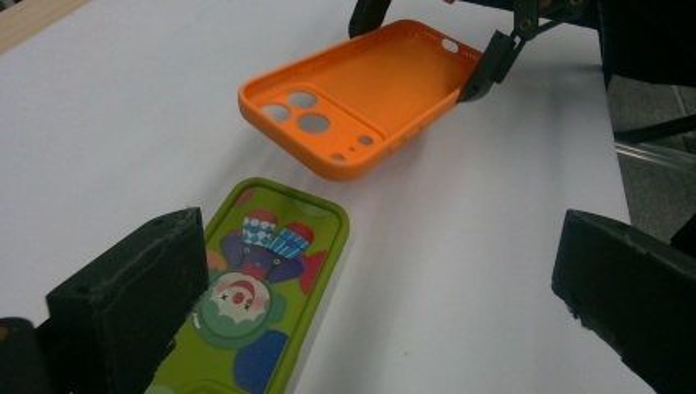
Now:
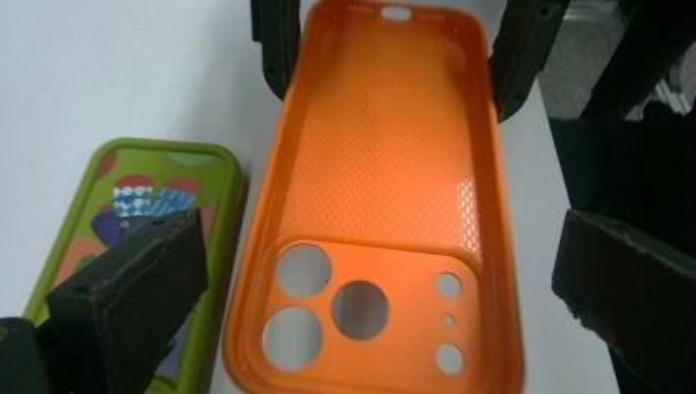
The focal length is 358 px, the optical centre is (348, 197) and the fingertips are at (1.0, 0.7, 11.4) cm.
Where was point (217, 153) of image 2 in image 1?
[334, 211]
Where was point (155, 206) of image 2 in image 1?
[274, 241]
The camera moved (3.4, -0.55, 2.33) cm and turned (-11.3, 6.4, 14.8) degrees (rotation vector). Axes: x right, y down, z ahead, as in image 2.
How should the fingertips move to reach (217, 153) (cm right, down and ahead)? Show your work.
Match in image 1: (334, 211)
Lens distortion: small
Without the rotation = (334, 211) rotated by (11.3, -6.4, -14.8) degrees = (288, 149)
Disparity in x = 288 - 217 = 71 px
Pixels from centre = 288 - 348 = -60 px
Depth = (focal length * move right - pixels from centre * move ahead) / disparity = (358 * 3.4 - (-60) * 2.33) / 71 = (1217.2 - (-139.8)) / 71 = 1357 / 71 = 19.1 cm
Right of the camera = (x - centre x) * depth / focal length = (217 - 348) * 19.1 / 358 = -7.0 cm
Down from the camera = (y - centre y) * depth / focal length = (153 - 197) * 19.1 / 358 = -2.3 cm
From the fingertips = (right, down, depth) - fingertips = (-7.0, -2.3, 19.1) - (1.0, 0.7, 11.4) = (-8.0, -3.0, 7.7) cm
If I closed now, would that point be between the fingertips? no
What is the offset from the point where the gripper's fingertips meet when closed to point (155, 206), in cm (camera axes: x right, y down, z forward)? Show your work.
Match in image 1: (274, 241)
Lens distortion: small
Without the rotation = (274, 241) rotated by (11.3, -6.4, -14.8) degrees = (237, 194)
Disparity in x = 237 - 155 = 82 px
Pixels from centre = 237 - 348 = -111 px
Depth = (focal length * move right - pixels from centre * move ahead) / disparity = (358 * 3.4 - (-111) * 2.33) / 82 = (1217.2 - (-258.63)) / 82 = 1475.83 / 82 = 18.0 cm
Right of the camera = (x - centre x) * depth / focal length = (155 - 348) * 18.0 / 358 = -9.7 cm
Down from the camera = (y - centre y) * depth / focal length = (206 - 197) * 18.0 / 358 = 0.5 cm
From the fingertips = (right, down, depth) - fingertips = (-9.7, 0.5, 18.0) - (1.0, 0.7, 11.4) = (-10.7, -0.2, 6.6) cm
If I closed now, would that point be between the fingertips? no
